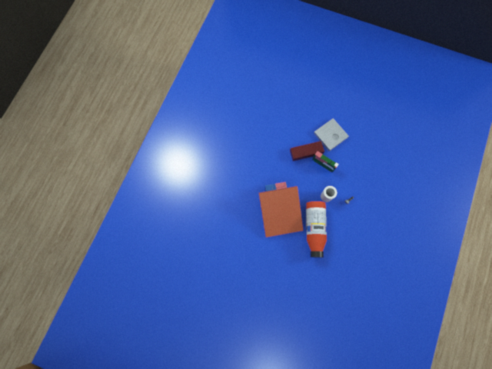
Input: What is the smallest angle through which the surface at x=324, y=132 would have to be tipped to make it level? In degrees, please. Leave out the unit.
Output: 0
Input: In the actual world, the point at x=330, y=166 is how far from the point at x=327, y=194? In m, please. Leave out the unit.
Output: 0.067
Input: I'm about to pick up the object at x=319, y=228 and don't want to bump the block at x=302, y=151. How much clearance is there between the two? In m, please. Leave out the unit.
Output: 0.114
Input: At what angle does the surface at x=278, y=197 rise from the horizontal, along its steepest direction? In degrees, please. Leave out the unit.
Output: 28
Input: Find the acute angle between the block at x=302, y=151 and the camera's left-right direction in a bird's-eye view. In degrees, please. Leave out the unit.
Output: 14
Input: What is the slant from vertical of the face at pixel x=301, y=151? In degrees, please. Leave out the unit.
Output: 90
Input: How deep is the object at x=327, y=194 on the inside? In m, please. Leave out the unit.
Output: 0.041
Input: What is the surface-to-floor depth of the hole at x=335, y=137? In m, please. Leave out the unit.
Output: 0.006
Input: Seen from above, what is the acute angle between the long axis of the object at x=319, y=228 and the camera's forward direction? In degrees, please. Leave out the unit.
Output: 3
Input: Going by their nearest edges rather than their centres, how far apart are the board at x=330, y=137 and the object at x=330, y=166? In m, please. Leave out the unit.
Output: 0.032
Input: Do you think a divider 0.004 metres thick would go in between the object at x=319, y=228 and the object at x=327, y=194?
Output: yes
